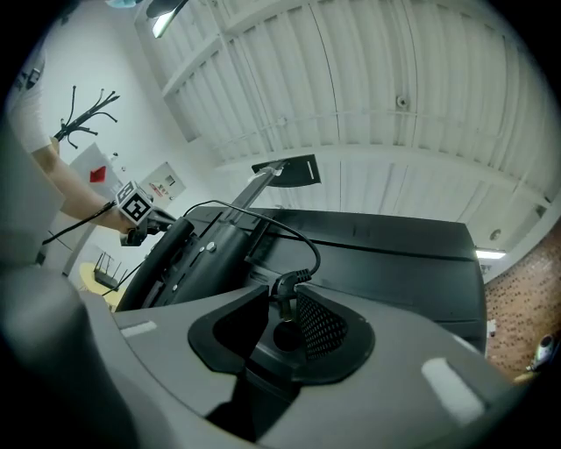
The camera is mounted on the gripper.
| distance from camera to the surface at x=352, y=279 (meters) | 0.2 |
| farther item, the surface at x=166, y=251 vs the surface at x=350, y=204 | surface at x=350, y=204 |
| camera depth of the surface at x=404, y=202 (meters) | 1.3 |
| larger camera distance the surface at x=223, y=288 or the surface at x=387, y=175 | surface at x=387, y=175 |
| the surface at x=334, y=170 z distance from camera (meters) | 1.5 |
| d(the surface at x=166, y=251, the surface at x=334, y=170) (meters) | 1.7 |
